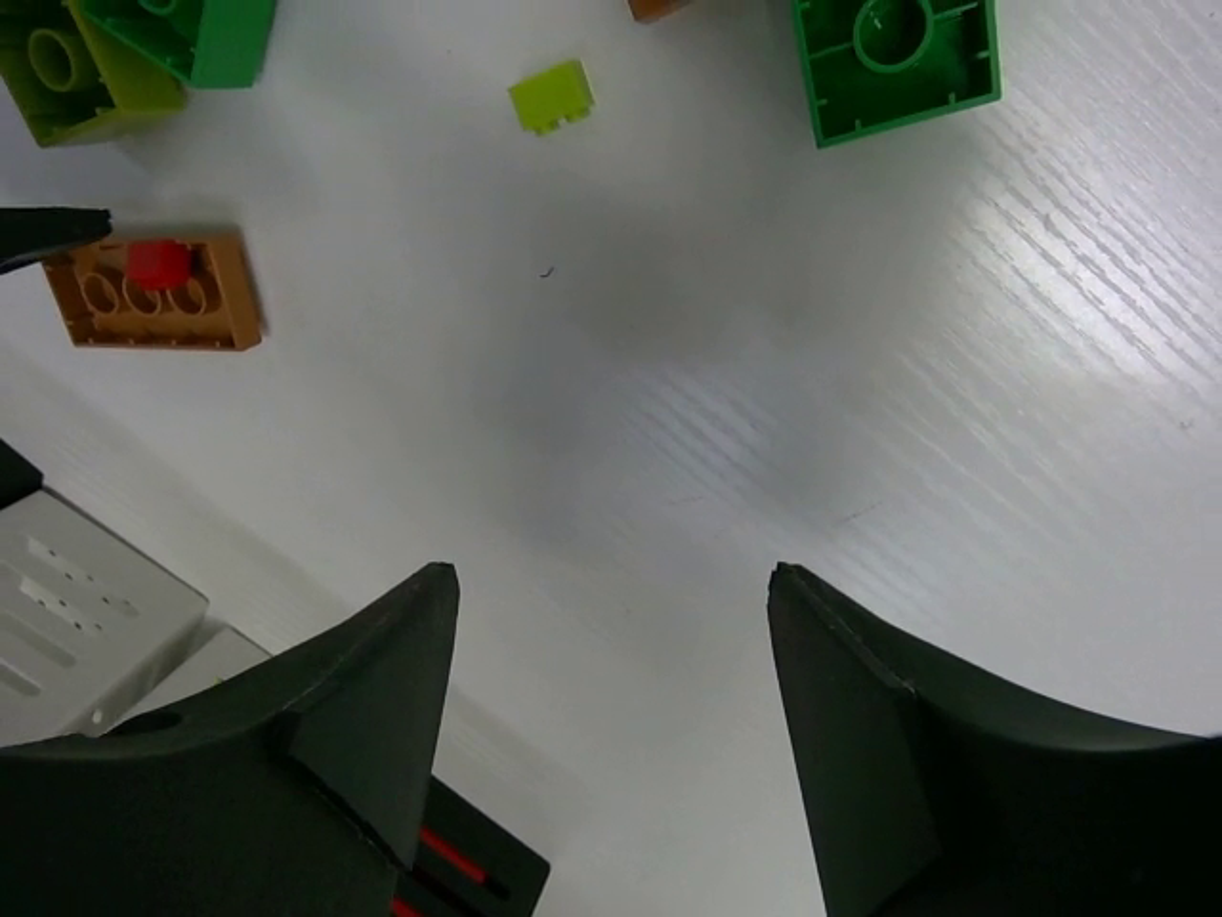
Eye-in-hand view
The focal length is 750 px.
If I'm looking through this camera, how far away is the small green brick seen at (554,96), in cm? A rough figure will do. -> 16 centimeters.
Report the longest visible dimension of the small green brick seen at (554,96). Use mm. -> 17 millimeters.
